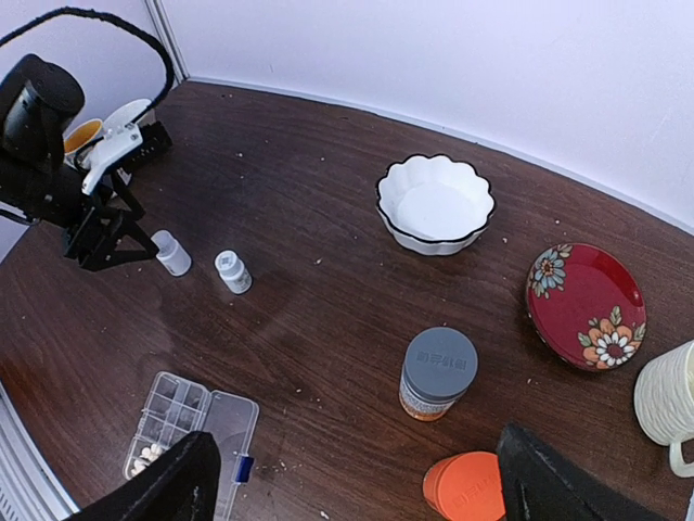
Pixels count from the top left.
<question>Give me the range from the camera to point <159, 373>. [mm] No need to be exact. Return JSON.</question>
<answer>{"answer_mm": 360}</answer>
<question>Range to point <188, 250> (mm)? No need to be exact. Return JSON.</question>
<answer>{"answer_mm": 456}</answer>
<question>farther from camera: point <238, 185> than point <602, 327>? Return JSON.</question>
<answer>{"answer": true}</answer>
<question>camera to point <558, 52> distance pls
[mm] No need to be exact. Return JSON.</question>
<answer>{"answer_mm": 373}</answer>
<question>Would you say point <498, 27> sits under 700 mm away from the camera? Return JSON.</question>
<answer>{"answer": true}</answer>
